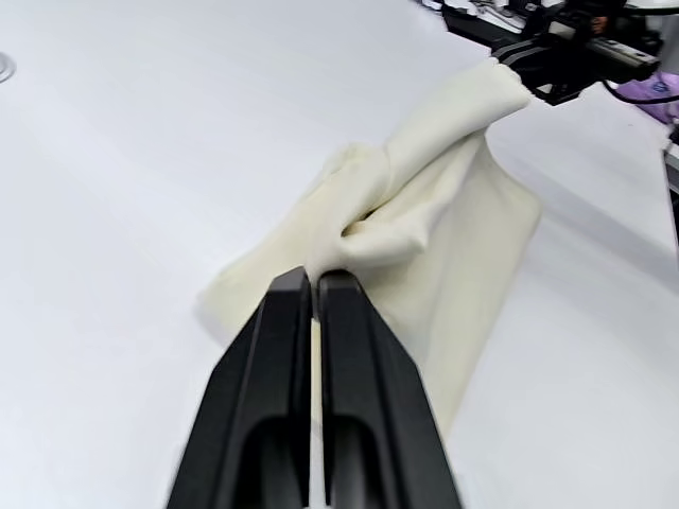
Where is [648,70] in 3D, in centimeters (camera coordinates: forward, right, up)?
(21.2, 20.9, 13.5)

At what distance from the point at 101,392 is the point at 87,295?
0.054m

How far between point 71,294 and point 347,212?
0.158 meters

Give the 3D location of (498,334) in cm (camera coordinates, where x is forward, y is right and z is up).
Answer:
(21.9, 10.8, -4.4)

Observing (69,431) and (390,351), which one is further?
(69,431)

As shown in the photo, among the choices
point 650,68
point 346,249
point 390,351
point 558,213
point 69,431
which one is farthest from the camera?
point 558,213

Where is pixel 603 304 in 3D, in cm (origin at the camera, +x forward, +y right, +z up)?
(26.8, 21.9, -2.9)

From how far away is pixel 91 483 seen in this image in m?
0.125

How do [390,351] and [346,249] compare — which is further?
[346,249]

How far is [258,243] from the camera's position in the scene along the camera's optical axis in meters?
0.213

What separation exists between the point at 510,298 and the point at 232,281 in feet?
0.653

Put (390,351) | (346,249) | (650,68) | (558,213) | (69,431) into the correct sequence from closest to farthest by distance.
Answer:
(390,351) < (346,249) < (69,431) < (650,68) < (558,213)

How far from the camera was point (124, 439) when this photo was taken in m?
0.137

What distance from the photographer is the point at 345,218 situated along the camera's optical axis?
10.2 centimetres

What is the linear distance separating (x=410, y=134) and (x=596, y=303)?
0.818ft

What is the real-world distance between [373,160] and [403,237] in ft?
0.104

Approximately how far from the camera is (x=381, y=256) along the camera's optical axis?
3.76 inches

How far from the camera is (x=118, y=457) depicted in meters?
0.133

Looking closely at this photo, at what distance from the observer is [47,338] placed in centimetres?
15.2

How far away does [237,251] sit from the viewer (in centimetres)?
20.7

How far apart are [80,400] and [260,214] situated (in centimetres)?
14.4

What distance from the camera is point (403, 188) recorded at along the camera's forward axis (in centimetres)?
11.6

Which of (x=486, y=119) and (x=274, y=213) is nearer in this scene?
(x=486, y=119)
